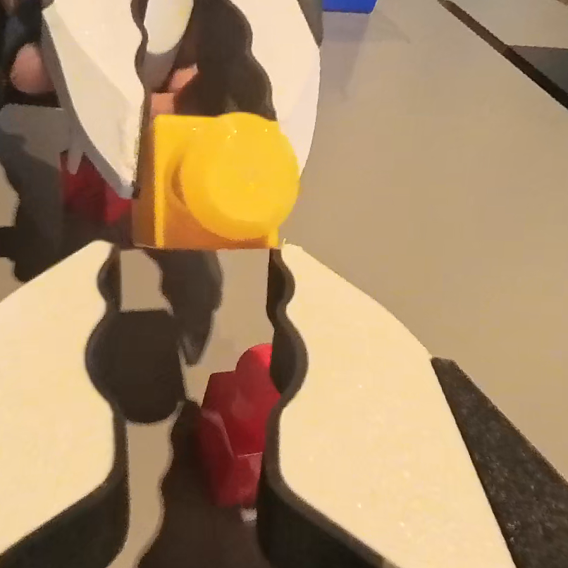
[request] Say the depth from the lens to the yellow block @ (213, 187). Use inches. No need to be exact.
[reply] 5 in
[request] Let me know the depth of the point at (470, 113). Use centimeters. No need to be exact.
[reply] 47 cm
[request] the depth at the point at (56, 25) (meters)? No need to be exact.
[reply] 0.14 m
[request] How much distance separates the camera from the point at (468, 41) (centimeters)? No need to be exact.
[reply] 59 cm
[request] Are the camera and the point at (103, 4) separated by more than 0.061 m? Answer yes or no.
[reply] yes
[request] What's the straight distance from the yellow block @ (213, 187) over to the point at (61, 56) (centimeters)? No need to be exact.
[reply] 6 cm
